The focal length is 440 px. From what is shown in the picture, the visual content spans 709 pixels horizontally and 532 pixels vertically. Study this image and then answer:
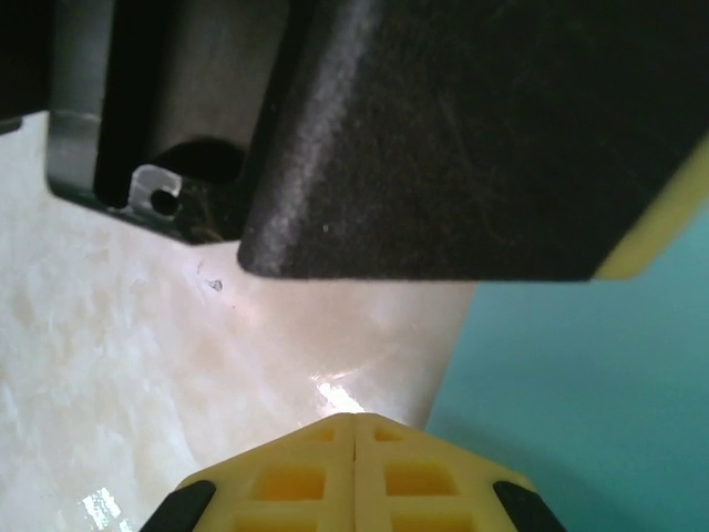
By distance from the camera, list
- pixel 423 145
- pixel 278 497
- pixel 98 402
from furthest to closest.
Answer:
pixel 98 402 > pixel 278 497 > pixel 423 145

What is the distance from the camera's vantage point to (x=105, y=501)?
0.16 metres

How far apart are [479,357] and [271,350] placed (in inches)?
2.36

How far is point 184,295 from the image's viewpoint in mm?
148

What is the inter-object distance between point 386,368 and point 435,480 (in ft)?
0.13

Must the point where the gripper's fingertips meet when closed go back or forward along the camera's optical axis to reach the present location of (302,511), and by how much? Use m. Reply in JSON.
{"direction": "back", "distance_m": 0.036}

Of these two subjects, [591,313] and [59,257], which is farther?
[59,257]

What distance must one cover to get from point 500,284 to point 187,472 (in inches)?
4.60

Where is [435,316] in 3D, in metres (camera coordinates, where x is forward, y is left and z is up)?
(0.104, -0.019, -0.011)

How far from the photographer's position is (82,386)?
0.574 ft

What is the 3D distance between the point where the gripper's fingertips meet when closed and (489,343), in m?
0.04

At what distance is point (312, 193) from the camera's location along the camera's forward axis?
0.124ft

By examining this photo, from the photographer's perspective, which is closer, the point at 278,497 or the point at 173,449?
the point at 278,497

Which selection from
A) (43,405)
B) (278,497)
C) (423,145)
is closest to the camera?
(423,145)

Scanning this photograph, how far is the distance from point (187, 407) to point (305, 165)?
130 mm

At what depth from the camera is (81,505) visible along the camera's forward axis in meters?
0.17

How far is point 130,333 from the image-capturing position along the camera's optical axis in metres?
0.16

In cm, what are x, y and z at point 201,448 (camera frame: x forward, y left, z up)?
(14.0, 5.0, -5.7)

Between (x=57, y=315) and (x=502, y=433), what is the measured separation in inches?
7.37

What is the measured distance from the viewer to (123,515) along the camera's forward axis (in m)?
0.16

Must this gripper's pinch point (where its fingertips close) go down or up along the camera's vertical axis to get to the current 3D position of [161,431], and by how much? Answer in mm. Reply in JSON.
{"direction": "down", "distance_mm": 20}

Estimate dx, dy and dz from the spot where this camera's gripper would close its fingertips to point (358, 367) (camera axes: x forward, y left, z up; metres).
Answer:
(0.020, 0.000, 0.010)

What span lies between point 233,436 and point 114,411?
2.42 inches

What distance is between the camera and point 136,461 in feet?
0.51

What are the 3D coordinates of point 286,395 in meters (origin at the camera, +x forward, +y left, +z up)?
(0.124, 0.020, -0.035)

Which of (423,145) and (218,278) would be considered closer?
(423,145)

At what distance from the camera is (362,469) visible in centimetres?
6.7
